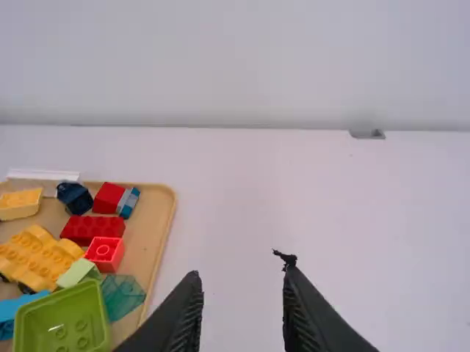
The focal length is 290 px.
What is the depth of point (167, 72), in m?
0.518
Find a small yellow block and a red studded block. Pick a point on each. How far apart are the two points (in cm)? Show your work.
Small yellow block: at (17, 204), depth ≈ 36.0 cm
Red studded block: at (110, 193), depth ≈ 37.3 cm
Offset across the image ≈ 11.4 cm
Depth offset = 37.3 − 36.0 = 1.3 cm
Straight-line distance = √(offset across the image² + depth offset²) = √(11.4² + 1.3²) = 11.5 cm
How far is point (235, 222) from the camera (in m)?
0.378
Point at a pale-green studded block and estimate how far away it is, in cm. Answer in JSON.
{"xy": [82, 270], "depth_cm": 28.0}
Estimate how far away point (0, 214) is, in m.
0.356
